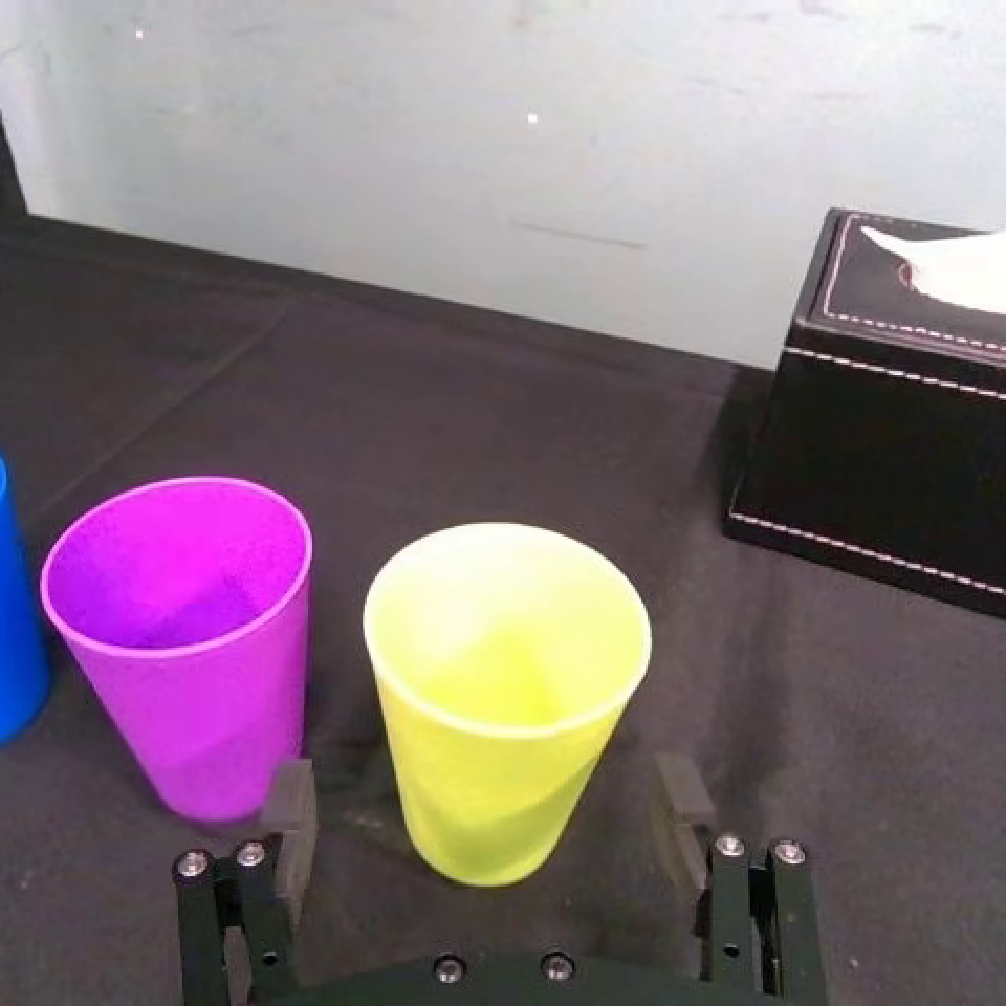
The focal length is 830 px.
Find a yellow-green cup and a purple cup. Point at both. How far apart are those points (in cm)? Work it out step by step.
Yellow-green cup: at (508, 633), depth ≈ 22.4 cm
Purple cup: at (172, 587), depth ≈ 23.7 cm
Offset across the image ≈ 9.6 cm
Depth offset = 23.7 − 22.4 = 1.3 cm
Straight-line distance = √(offset across the image² + depth offset²) = √(9.6² + 1.3²) = 9.7 cm
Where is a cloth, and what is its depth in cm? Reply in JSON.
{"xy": [870, 722], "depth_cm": 26.6}
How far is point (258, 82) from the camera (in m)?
0.759
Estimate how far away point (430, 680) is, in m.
0.224
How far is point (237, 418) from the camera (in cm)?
39.7
